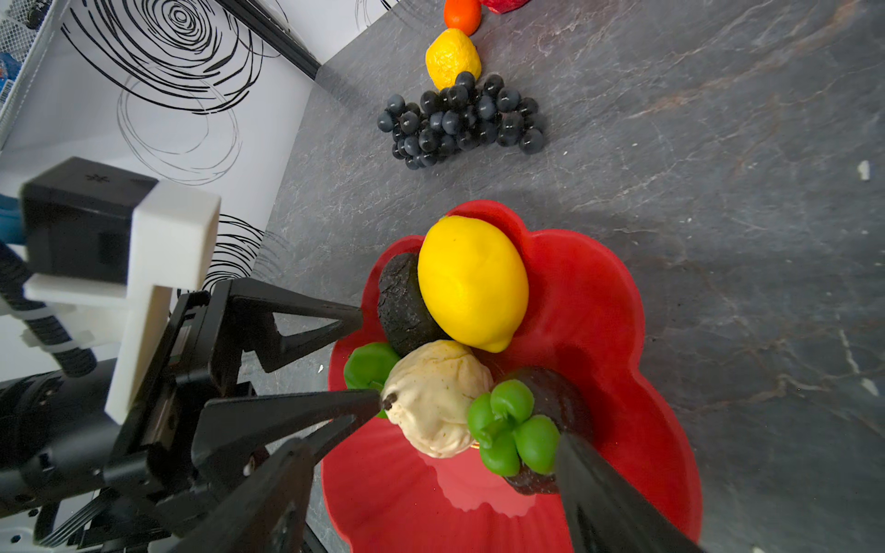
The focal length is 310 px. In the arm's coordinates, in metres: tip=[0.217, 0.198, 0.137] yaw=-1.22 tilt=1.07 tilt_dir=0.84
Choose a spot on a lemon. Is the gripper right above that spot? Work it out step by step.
Lemon: at (471, 269)
Where the gripper would land: (529, 444)
Error right in the picture: about -0.021 m
Error up in the picture: about 0.084 m
Picture right, in the arm's axes = (cos(yaw), sin(yaw)) = (cos(-1.22), sin(-1.22)) = (0.344, -0.939)
Picture up, in the arm's axes = (-sin(yaw), cos(yaw)) = (0.939, 0.344)
Move = error right * picture right + error up * picture up = -0.021 * (0.344, -0.939) + 0.084 * (0.939, 0.344) = (0.072, 0.049) m
Target = tip + move = (0.217, 0.198) + (0.072, 0.049) = (0.289, 0.247) m
Distance to move = sqrt(0.072^2 + 0.049^2) = 0.087 m
Lined up (within 0.02 m)? 0.087 >= 0.02, so no
